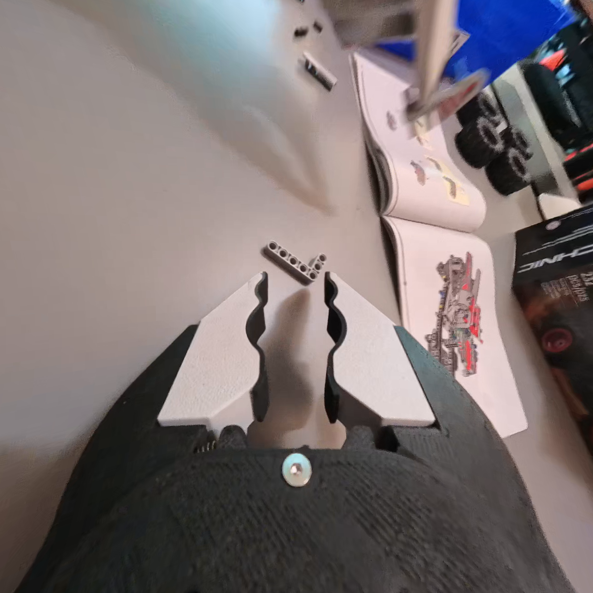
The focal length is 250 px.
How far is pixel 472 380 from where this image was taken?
0.211 m

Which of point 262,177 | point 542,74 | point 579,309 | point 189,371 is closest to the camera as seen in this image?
point 189,371

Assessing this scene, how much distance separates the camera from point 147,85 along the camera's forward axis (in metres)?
0.158

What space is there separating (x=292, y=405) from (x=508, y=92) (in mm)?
666

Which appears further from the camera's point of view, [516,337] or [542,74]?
[542,74]

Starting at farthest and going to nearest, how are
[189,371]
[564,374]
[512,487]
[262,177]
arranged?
[564,374] > [262,177] > [189,371] > [512,487]

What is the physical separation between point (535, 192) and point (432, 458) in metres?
0.520

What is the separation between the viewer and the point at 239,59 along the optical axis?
19.8 centimetres

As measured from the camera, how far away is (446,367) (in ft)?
0.661

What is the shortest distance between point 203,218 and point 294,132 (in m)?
0.115

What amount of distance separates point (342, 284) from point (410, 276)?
10.8 cm

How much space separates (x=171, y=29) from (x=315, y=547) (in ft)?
0.930

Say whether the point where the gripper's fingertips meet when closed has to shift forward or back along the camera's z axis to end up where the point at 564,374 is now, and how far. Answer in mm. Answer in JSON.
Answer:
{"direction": "forward", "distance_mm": 104}

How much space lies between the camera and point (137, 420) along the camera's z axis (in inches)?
2.44

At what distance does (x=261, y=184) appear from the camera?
0.176 metres

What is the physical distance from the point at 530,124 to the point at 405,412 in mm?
663

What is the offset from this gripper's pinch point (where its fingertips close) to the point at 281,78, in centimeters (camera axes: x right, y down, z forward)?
(-1.3, -17.2, 6.0)

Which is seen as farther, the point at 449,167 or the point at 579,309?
the point at 449,167

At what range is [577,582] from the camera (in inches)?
7.87

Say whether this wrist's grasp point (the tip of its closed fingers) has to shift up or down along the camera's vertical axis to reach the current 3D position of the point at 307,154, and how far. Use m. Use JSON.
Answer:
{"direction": "up", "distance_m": 0.101}

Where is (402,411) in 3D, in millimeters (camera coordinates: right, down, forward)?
(27, 30, 64)

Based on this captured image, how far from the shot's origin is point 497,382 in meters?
0.223

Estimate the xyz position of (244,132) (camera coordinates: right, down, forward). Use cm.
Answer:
(-3.8, -11.9, 18.1)

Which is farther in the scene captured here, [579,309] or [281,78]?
[579,309]

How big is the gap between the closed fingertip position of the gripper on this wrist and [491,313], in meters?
0.216

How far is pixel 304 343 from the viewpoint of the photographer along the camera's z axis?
157 millimetres

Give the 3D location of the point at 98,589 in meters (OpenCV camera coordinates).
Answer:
(-0.029, 0.043, 0.036)
